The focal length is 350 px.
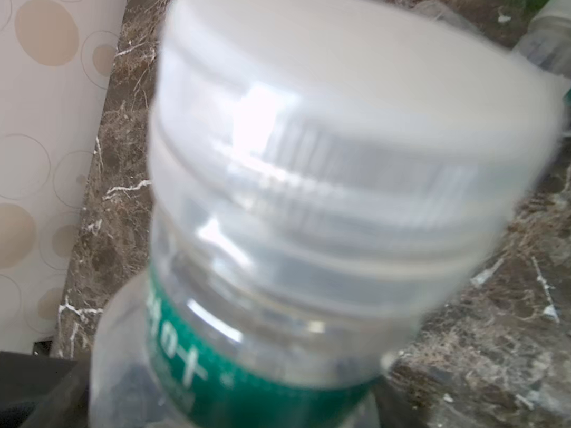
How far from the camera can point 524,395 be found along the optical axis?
0.241m

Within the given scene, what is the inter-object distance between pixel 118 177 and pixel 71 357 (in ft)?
0.901

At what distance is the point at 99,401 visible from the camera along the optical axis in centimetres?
7.1

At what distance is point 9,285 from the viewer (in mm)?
550

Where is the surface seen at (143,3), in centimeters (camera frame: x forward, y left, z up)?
(53.5, 23.8, 33.2)

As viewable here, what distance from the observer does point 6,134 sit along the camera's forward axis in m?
0.503

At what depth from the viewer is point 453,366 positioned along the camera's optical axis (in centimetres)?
26.0

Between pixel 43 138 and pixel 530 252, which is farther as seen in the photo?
pixel 43 138

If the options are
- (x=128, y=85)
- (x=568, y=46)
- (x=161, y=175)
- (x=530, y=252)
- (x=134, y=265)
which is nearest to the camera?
(x=161, y=175)

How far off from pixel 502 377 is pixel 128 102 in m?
0.534

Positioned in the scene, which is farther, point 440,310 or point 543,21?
point 440,310

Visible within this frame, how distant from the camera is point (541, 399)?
23.7cm

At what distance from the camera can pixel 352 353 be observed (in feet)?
0.242

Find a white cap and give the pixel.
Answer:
(321, 108)

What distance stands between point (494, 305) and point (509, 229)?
45 millimetres

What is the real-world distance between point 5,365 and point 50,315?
0.610 m

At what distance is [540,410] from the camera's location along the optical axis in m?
0.237

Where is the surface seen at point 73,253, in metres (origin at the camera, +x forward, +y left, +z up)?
(0.567, 0.367, -0.064)
